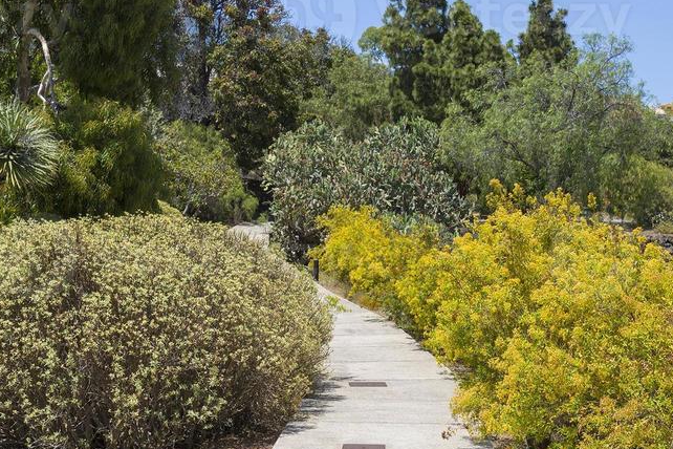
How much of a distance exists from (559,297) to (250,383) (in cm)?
307

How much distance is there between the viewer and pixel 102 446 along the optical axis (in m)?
7.24

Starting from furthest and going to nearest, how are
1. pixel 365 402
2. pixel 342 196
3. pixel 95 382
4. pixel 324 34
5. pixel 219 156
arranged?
pixel 324 34 > pixel 219 156 > pixel 342 196 > pixel 365 402 > pixel 95 382

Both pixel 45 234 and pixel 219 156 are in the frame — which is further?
pixel 219 156

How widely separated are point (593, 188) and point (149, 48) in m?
14.8

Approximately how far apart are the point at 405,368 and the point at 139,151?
996cm

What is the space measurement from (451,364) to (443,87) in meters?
29.4

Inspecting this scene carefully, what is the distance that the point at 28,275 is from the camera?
7.13m

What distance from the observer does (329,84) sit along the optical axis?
1804 inches

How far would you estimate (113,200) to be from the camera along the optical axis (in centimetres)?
1884

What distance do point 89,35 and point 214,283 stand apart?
13.4 m

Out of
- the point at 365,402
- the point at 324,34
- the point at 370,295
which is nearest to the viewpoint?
the point at 365,402

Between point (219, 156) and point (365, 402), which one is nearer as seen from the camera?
point (365, 402)

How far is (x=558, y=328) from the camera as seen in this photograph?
5976 millimetres

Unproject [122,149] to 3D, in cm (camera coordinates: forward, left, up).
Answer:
(1860, 420, 145)

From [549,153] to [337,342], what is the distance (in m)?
16.9

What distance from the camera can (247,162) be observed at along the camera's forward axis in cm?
4444

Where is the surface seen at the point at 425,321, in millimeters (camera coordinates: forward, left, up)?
(12337, -1201, -1315)

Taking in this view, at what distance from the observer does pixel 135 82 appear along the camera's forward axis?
2057 cm

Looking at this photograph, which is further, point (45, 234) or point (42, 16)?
point (42, 16)

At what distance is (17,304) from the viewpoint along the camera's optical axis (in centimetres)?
705

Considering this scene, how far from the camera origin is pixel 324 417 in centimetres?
850

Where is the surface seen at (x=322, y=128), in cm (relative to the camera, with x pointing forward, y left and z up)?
(2721, 38, 276)
